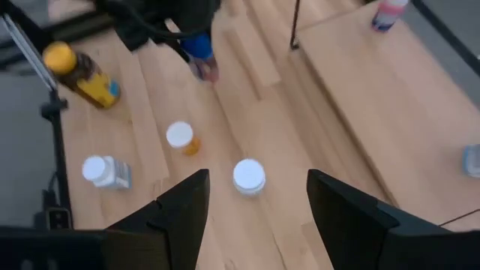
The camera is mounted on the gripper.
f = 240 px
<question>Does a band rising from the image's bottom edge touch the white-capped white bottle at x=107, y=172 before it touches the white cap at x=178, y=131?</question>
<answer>Yes</answer>
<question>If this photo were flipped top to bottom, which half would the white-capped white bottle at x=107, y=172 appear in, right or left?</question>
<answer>Left</answer>
